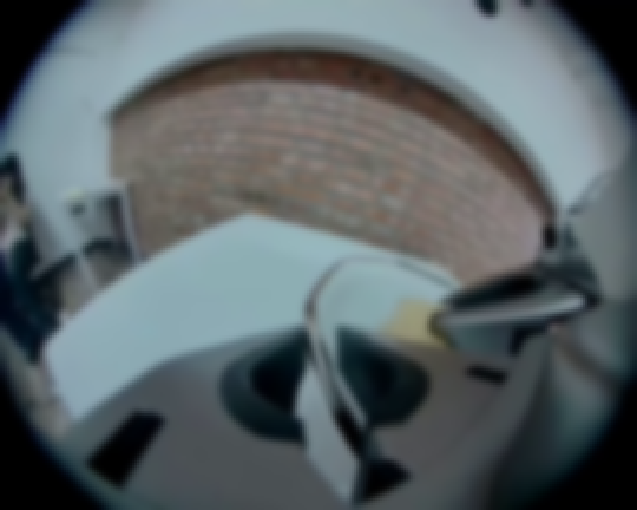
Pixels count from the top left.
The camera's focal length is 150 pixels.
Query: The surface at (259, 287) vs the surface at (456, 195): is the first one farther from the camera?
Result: No
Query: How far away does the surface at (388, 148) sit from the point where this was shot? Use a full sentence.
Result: Along the camera's viewing axis, the surface at (388, 148) is 46.3 cm out.
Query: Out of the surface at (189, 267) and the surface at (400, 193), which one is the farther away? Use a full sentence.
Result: Seen from the camera, of the surface at (189, 267) and the surface at (400, 193) the further one is the surface at (400, 193).
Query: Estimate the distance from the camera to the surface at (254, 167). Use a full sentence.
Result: The z-distance from the camera to the surface at (254, 167) is 53.9 cm.
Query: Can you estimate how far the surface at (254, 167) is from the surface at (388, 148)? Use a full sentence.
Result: Measured point to point, the surface at (388, 148) and the surface at (254, 167) are 53.0 cm apart.
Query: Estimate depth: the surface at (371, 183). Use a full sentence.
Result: The estimated depth of the surface at (371, 183) from the camera is 52.6 cm.
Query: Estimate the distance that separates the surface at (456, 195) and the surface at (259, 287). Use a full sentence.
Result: The surface at (259, 287) lies at a distance from the surface at (456, 195) of about 78.4 cm.
